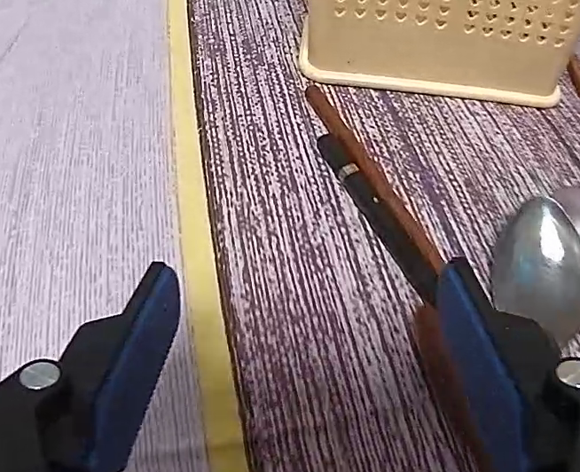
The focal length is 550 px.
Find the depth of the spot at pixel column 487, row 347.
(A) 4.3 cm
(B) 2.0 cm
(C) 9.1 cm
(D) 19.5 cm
(C)
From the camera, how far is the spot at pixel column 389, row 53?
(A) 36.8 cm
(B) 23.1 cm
(B)
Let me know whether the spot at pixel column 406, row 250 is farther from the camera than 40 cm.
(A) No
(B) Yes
(A)
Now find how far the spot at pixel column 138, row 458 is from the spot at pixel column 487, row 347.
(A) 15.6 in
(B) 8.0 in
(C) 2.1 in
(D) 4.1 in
(D)
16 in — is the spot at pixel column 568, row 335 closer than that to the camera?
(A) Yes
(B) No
(A)
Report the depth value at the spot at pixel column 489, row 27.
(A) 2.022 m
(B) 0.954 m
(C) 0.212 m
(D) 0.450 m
(C)
